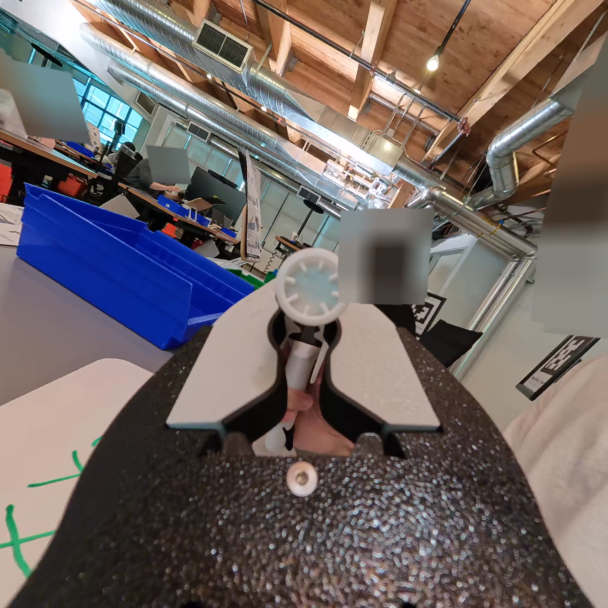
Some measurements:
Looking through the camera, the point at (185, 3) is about 325 cm away.
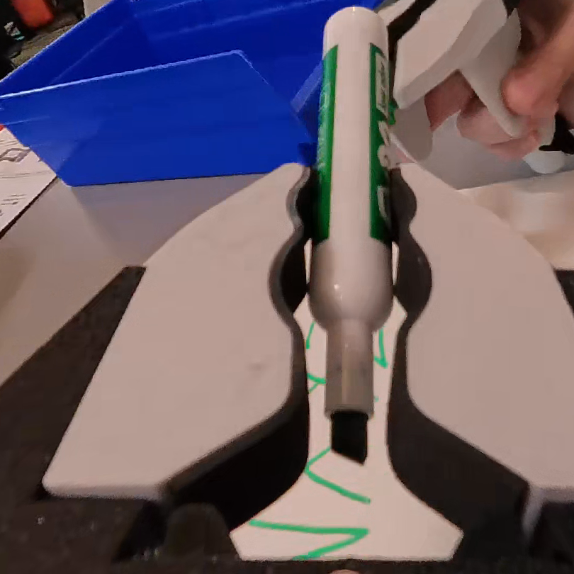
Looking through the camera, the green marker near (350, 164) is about 12 cm away.
